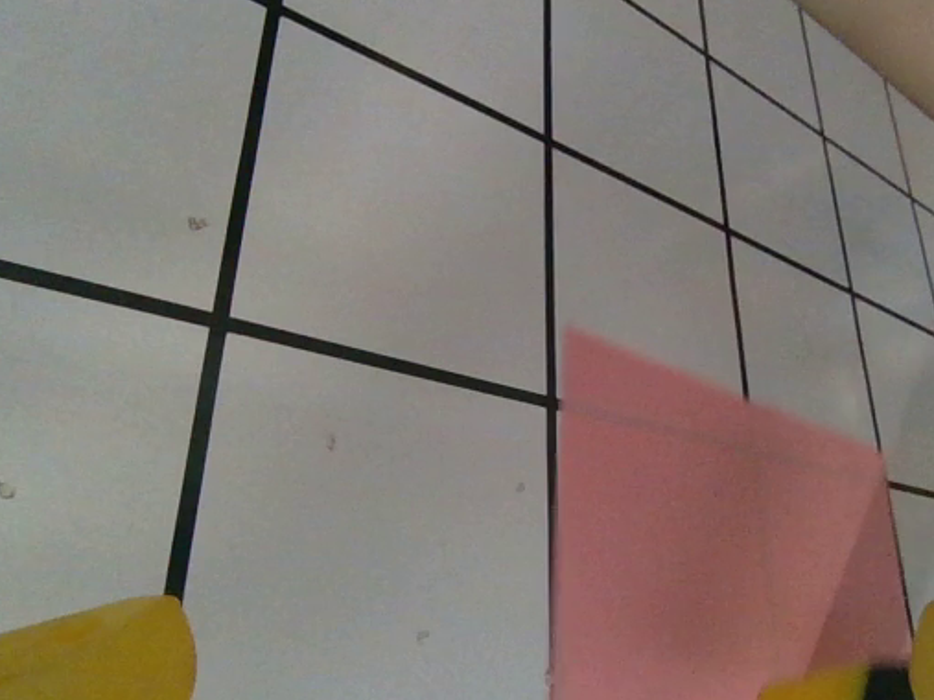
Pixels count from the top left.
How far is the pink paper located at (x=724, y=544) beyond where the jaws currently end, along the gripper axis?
Something like 13.5 cm.

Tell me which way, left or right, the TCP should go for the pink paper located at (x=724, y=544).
I'd say right.

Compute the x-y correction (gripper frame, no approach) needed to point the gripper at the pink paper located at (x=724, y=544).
Shift 6.3 cm right and 9.8 cm down.

